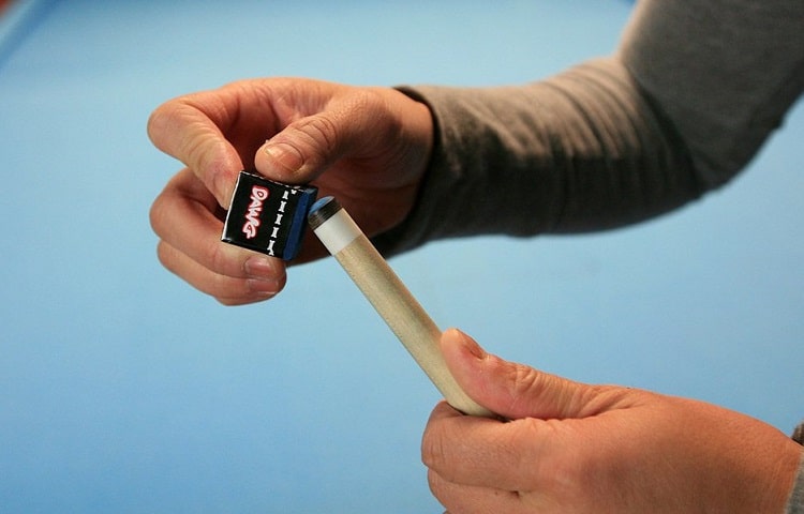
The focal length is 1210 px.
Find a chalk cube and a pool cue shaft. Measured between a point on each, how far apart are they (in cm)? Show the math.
Chalk cube: pixel (268, 215), depth: about 43.2 cm
Pool cue shaft: pixel (389, 298), depth: about 43.3 cm
Offset across the image: about 5.2 cm
Depth offset = 43.3 - 43.2 = 0.1 cm
Distance = sqrt(offset across the image^2 + depth offset^2) = sqrt(5.2^2 + 0.1^2) = 5.2 cm
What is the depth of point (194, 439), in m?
0.627
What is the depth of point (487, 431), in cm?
43.1
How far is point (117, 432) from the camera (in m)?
0.630
